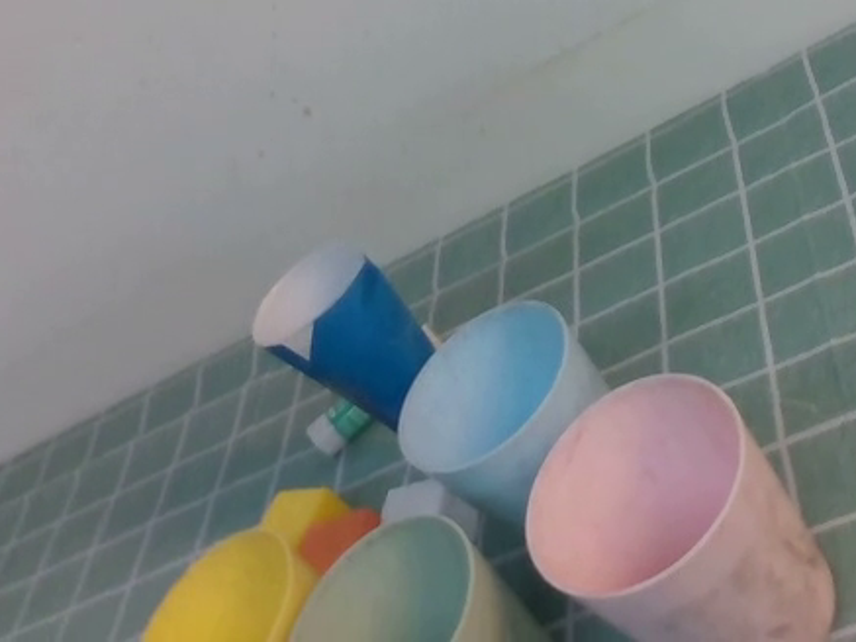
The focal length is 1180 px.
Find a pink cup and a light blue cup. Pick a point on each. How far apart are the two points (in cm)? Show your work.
Pink cup: pixel (665, 523), depth ≈ 37.9 cm
Light blue cup: pixel (508, 382), depth ≈ 44.1 cm
Gap in the image plane ≈ 6.3 cm
Depth gap = 44.1 - 37.9 = 6.2 cm
Straight-line distance = sqrt(gap in the image plane^2 + depth gap^2) = sqrt(6.3^2 + 6.2^2) = 8.8 cm
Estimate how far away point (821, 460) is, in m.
0.401
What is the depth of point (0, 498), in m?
0.727
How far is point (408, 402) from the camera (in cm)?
43.2
